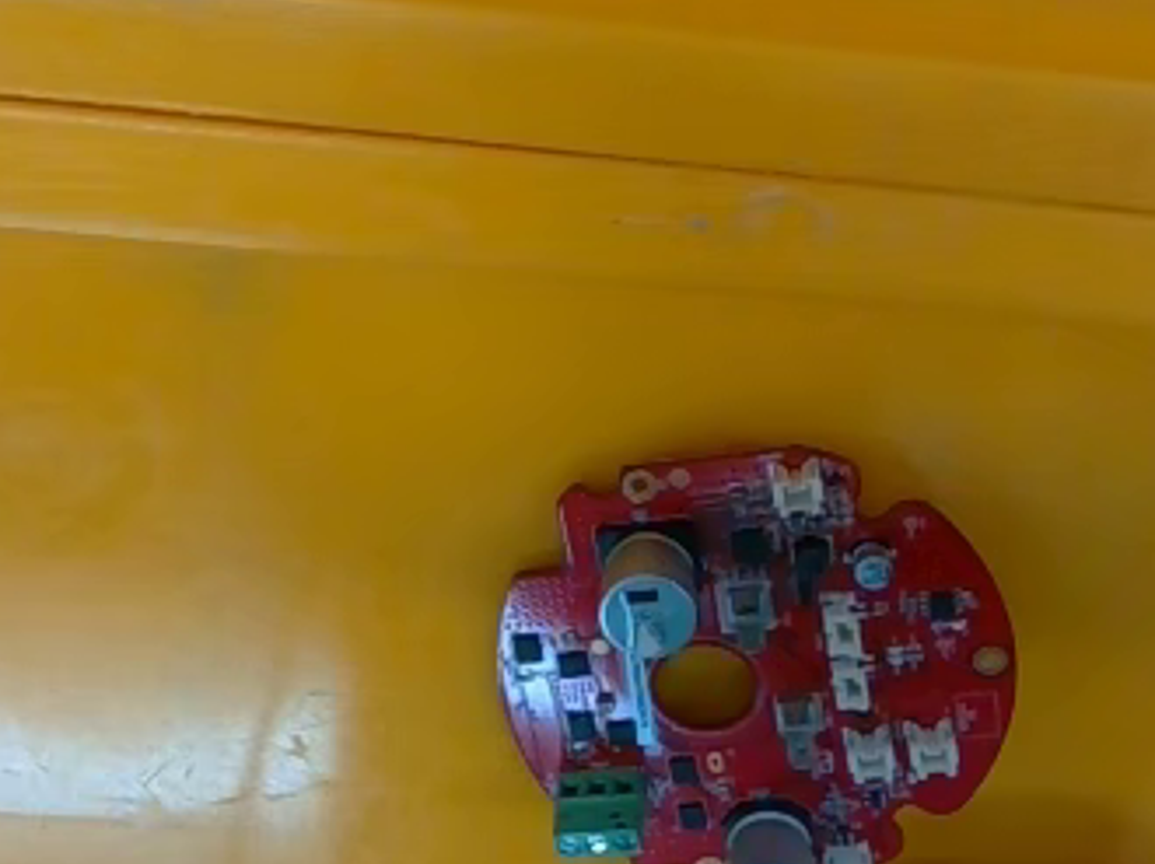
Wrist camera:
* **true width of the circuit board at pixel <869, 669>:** 3.6 inches
